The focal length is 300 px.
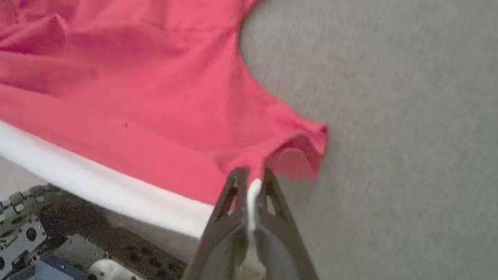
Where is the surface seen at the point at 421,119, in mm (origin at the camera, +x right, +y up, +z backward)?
(105, 13, -184)

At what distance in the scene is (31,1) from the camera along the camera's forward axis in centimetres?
27.7

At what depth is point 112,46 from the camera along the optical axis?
252 millimetres

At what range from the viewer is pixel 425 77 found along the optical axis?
0.18 meters

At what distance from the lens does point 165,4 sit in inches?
9.85

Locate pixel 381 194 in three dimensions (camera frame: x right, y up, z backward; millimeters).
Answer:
(84, -34, -189)

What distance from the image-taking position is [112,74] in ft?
0.83

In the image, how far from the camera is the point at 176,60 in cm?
24.1

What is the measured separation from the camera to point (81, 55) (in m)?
0.26

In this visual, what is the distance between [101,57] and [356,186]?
0.23 meters

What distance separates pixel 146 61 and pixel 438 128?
0.22m

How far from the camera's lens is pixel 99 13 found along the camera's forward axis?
262 millimetres

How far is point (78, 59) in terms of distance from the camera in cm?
25.8

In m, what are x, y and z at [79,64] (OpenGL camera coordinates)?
(-0.144, 0.064, -0.257)
